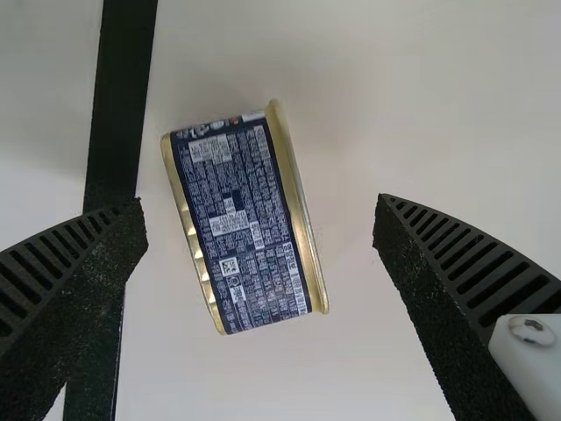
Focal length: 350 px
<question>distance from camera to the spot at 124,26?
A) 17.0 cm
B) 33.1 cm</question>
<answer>A</answer>
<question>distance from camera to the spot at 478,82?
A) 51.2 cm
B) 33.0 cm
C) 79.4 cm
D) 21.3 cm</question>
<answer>D</answer>
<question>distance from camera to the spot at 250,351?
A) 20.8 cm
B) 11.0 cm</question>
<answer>A</answer>
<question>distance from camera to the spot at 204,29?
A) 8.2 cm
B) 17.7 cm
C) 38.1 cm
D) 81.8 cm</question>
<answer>B</answer>
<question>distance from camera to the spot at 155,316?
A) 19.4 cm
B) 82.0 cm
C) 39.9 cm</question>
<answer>A</answer>
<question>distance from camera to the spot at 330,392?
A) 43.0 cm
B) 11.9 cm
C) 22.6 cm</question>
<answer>C</answer>
